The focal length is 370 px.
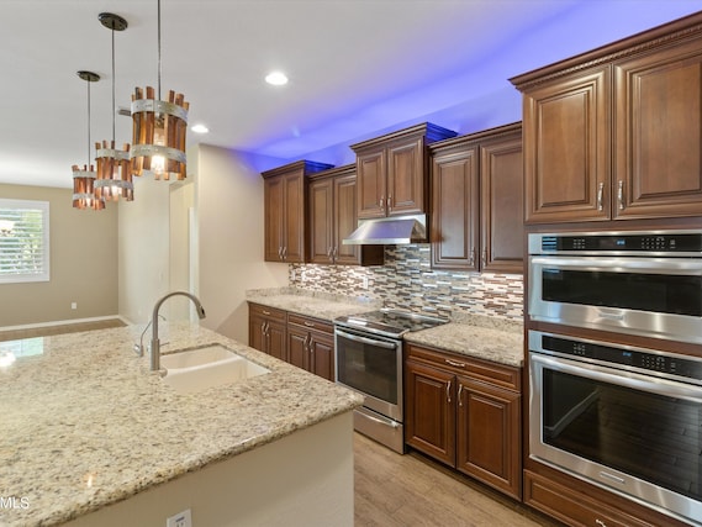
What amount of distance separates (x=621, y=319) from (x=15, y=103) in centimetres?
462

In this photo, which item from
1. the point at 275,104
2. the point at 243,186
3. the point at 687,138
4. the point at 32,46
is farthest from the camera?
the point at 243,186

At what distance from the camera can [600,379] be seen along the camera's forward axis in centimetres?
193

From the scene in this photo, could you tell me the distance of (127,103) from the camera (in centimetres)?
310

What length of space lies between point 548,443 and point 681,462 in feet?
1.82

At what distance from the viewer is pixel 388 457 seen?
2.87 m

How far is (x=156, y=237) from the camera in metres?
5.69

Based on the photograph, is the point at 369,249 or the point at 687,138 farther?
the point at 369,249

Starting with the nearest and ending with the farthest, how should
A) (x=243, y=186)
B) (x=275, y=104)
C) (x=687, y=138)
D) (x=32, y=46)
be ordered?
(x=687, y=138) < (x=32, y=46) < (x=275, y=104) < (x=243, y=186)

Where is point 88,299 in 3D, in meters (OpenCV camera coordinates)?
(-5.42, 0.73, 7.46)

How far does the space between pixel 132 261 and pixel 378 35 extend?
6.42m

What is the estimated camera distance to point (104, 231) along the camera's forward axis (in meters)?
7.52

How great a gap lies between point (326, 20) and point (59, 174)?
5.99m

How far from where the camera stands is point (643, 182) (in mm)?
1793

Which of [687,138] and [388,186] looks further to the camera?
[388,186]

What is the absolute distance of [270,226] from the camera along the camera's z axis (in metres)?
4.72

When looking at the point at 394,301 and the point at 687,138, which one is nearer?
the point at 687,138

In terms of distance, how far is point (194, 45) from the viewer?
224 centimetres

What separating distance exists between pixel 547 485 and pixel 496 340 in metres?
0.87

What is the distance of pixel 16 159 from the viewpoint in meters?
4.93

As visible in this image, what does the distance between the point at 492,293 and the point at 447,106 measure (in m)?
1.70

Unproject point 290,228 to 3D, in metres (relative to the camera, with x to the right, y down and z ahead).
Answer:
(-0.73, -0.42, 4.45)

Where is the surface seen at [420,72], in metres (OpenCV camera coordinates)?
(0.49, -1.36, 2.69)
